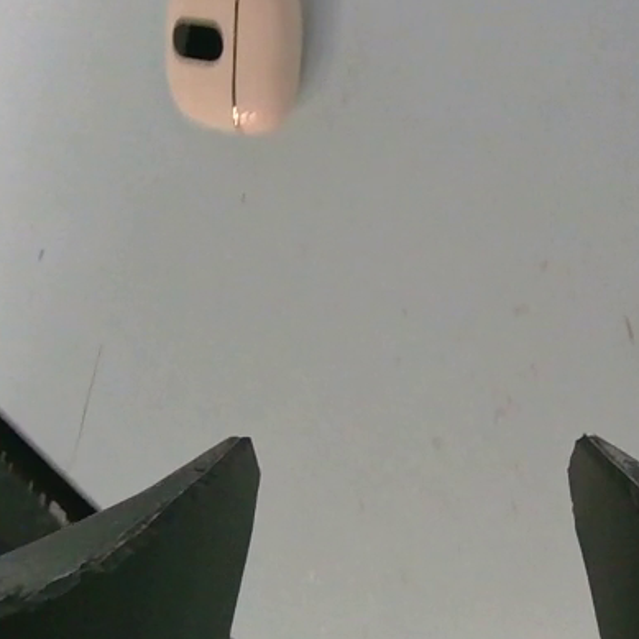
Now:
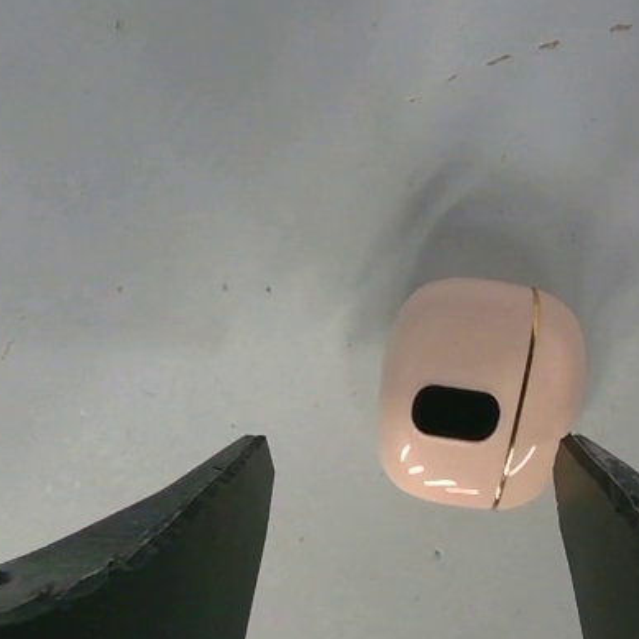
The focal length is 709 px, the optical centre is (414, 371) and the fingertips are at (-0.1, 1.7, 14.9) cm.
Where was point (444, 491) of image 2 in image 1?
[201, 111]
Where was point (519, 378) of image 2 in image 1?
[232, 6]
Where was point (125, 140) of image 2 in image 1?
out of view
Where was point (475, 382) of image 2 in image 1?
[206, 16]
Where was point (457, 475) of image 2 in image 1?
[205, 97]
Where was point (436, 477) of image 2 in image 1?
[193, 99]
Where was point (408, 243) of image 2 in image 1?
out of view
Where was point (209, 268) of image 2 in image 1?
out of view
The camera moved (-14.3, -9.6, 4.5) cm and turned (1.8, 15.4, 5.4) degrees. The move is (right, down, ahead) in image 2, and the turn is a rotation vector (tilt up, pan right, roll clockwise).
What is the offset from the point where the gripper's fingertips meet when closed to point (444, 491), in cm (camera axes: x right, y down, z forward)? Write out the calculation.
Match in image 1: (201, 111)
Lens distortion: small
Without the rotation = (201, 111) rotated by (-1.8, -15.4, -5.4) degrees = (-54, 136)
Parallax in x = -54 - 444 = -498 px
Pixels from centre = -54 - 414 = -468 px
Depth = (focal length * move right - pixels from centre * move ahead) / parallax = (709 * (-14.3) - (-468) * 4.5) / (-498) = (-10138.7 - (-2106)) / (-498) = -8032.7 / (-498) = 16.1 cm
Right of the camera = (x - centre x) * depth / focal length = (444 - 414) * 16.1 / 709 = 0.7 cm
Down from the camera = (y - centre y) * depth / focal length = (491 - 371) * 16.1 / 709 = 2.7 cm
Offset = (right, down, depth) - fingertips = (0.7, 2.7, 16.1) - (-0.1, 1.7, 14.9) = (0.8, 1.0, 1.2) cm
Would the fingertips close on that exact spot? maybe
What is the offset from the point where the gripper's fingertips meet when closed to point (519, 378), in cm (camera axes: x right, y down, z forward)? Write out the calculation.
Match in image 1: (232, 6)
Lens distortion: small
Without the rotation = (232, 6) rotated by (-1.8, -15.4, -5.4) degrees = (-25, 22)
Parallax in x = -25 - 519 = -544 px
Pixels from centre = -25 - 414 = -439 px
Depth = (focal length * move right - pixels from centre * move ahead) / parallax = (709 * (-14.3) - (-439) * 4.5) / (-544) = (-10138.7 - (-1975.5)) / (-544) = -8163.2 / (-544) = 15.0 cm
Right of the camera = (x - centre x) * depth / focal length = (519 - 414) * 15.0 / 709 = 2.2 cm
Down from the camera = (y - centre y) * depth / focal length = (378 - 371) * 15.0 / 709 = 0.1 cm
Offset = (right, down, depth) - fingertips = (2.2, 0.1, 15.0) - (-0.1, 1.7, 14.9) = (2.3, -1.6, 0.1) cm
Would the fingertips close on that exact spot? maybe
